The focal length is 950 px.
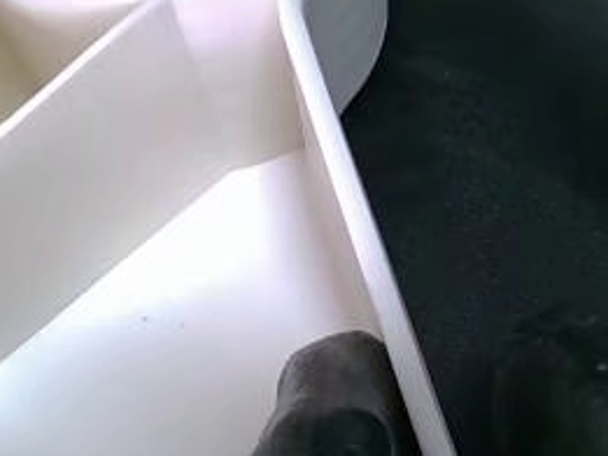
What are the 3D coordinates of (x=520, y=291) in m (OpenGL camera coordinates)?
(0.029, -0.008, -0.123)

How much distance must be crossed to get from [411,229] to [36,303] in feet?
0.177

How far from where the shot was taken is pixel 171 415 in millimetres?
130

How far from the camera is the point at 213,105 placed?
128 mm

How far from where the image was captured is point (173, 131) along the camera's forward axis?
0.417ft

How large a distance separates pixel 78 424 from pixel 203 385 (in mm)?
18

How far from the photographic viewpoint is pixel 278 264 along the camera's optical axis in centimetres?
13.6

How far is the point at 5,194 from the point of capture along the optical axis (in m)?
0.122

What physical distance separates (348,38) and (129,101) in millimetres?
30

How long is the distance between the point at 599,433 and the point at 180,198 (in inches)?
3.15

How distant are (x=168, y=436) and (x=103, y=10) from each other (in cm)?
5.6

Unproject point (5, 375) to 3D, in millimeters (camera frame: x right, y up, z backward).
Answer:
(-42, -21, -138)

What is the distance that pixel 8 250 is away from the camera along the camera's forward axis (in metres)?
0.128

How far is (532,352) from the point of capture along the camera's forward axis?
0.296ft

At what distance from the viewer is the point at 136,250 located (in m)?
0.140

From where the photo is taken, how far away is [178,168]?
132 mm

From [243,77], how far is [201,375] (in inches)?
1.61

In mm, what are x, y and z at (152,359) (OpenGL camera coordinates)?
(-21, -19, -135)
